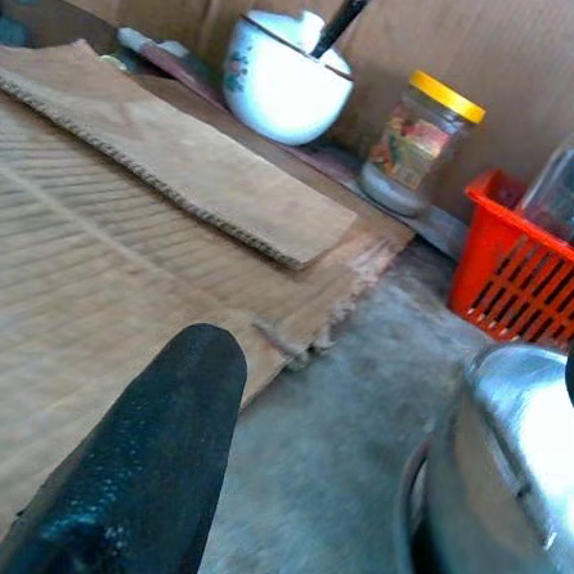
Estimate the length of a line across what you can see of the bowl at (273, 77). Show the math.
Physical span ≈ 11.7 cm
Edges: (225, 75), (352, 82)
Span in the image = √((352 - 225)² + (82 - 75)²) = 127 px
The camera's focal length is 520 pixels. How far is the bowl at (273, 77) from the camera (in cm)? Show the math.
Distance = focal length × physical span / span in the image = 520 × 11.7 / 127 = 47.9 cm
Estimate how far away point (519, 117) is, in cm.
52.2
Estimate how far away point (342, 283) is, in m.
0.294
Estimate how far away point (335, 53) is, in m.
0.495
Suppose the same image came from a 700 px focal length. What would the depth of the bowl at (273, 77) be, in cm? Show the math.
Distance = focal length × physical span / span in the image = 700 × 11.7 / 127 = 64.5 cm
